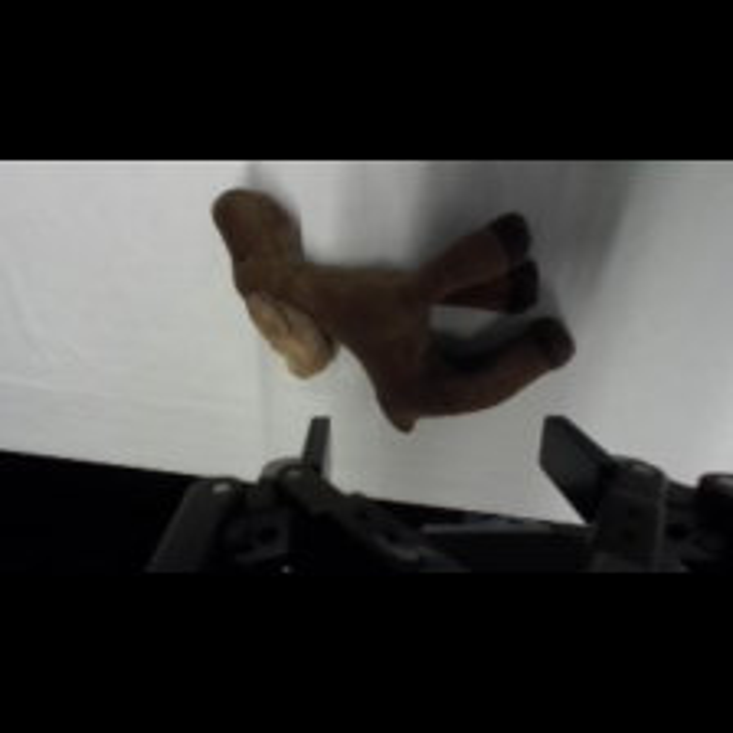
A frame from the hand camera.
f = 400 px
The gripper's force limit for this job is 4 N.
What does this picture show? It shows a brown plush animal lying on a white surface in front of an open black gripper.
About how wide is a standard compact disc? A standard compact disc is about 12 centimetres across.
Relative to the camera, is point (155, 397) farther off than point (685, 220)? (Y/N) Y
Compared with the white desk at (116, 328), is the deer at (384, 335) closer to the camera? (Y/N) Y
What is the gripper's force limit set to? 4 N
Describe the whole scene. A brown stuffed animal that looks like a moose lies on its side on a white cloth-like surface. The dark jaws of a gripper reach in from the bottom of the view, open on either side. Black bands fill the top and bottom of the picture.
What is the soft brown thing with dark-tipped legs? A stuffed animal toy
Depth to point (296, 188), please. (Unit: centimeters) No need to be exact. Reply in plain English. I'd estimate 25 centimetres.
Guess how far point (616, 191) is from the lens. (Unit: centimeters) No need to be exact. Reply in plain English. About 22 centimetres from the camera.
